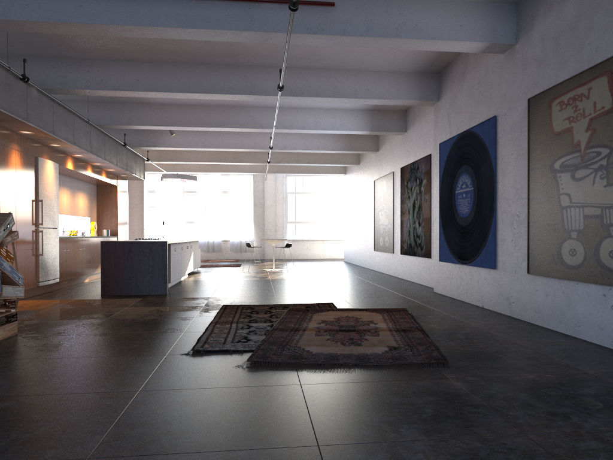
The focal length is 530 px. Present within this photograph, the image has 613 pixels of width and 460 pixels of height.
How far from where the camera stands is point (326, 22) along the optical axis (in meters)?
6.38

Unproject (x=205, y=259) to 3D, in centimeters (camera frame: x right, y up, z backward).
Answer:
(-539, -76, -2304)

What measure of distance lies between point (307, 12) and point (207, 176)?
17.4 metres

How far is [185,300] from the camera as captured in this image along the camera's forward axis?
8.65 m

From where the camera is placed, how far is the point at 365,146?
50.2 feet

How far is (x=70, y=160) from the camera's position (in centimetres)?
1101

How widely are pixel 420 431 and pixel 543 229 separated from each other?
12.9 feet

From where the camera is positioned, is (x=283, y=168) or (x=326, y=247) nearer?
(x=283, y=168)

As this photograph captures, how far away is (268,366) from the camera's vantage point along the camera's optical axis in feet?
14.1

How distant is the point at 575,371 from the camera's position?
4.10 meters

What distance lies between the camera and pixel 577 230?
5409 mm

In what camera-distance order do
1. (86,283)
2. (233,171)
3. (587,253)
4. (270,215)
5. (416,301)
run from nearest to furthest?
(587,253) → (416,301) → (86,283) → (233,171) → (270,215)

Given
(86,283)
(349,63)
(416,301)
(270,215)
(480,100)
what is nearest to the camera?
(480,100)

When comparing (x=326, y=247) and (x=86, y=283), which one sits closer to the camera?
(x=86, y=283)

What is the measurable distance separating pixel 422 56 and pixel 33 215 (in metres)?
7.13

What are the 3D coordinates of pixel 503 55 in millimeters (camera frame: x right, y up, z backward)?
(2321, 2483, -7074)

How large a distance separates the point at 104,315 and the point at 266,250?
1623 centimetres

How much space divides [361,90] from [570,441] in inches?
301

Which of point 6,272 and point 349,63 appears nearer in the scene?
point 6,272

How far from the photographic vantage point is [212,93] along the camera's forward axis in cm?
903

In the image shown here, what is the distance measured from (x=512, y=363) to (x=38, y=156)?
342 inches

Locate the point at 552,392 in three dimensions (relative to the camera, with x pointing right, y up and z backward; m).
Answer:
(1.50, -1.01, -3.57)

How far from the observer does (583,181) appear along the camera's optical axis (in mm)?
5309
